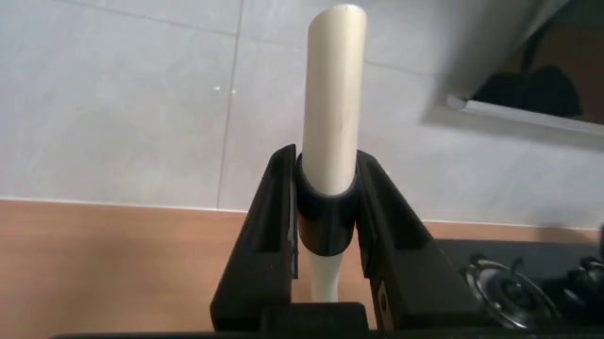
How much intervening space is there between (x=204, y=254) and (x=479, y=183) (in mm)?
771

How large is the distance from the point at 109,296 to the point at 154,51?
40.5 cm

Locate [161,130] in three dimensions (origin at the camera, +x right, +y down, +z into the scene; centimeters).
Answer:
(-27.1, -8.0, 58.8)

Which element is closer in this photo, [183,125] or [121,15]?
[121,15]

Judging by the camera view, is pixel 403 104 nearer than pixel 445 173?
Yes

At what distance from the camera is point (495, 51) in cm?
63.5

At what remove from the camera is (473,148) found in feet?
2.621

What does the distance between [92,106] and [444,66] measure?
0.699 meters

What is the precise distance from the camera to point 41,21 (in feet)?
1.469

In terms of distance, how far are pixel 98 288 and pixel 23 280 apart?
0.348 ft

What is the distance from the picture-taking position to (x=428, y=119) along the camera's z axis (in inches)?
28.23

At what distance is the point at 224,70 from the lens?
1.802 ft

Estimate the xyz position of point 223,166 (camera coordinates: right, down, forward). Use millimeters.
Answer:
(-172, -12, 669)

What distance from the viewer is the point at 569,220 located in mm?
1012

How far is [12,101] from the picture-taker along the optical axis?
50.0 centimetres

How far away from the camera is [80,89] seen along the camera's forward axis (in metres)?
0.513
